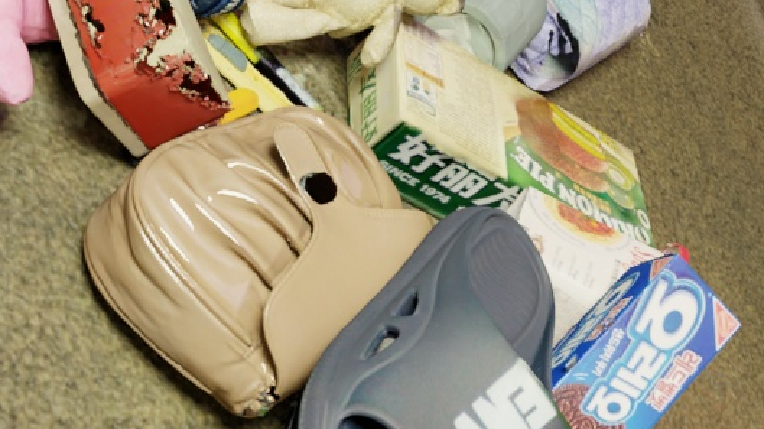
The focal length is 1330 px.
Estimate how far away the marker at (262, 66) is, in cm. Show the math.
Opposite edges: (216, 14), (304, 106)
True size across the view ~ 8.5 cm
Size in pixels = sqrt((304 - 216)**2 + (106 - 14)**2) = 127 px
Depth = focal length * true size / size in pixels = 1330 * 8.5 / 127 = 89.0 cm
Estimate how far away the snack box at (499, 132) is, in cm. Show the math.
Opposite edges: (346, 69), (651, 243)
True size across the view ~ 24.9 cm
Size in pixels = sqrt((651 - 346)**2 + (243 - 69)**2) = 351 px
Depth = focal length * true size / size in pixels = 1330 * 24.9 / 351 = 94.4 cm
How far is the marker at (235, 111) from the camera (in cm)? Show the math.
Opposite edges: (139, 153), (258, 103)
True size across the view ~ 7.8 cm
Size in pixels = sqrt((258 - 139)**2 + (153 - 103)**2) = 129 px
Depth = focal length * true size / size in pixels = 1330 * 7.8 / 129 = 80.4 cm
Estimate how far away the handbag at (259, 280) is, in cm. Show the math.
Opposite edges: (354, 131), (157, 353)
True size across the view ~ 16.1 cm
Size in pixels = sqrt((354 - 157)**2 + (353 - 131)**2) = 297 px
Depth = focal length * true size / size in pixels = 1330 * 16.1 / 297 = 72.1 cm
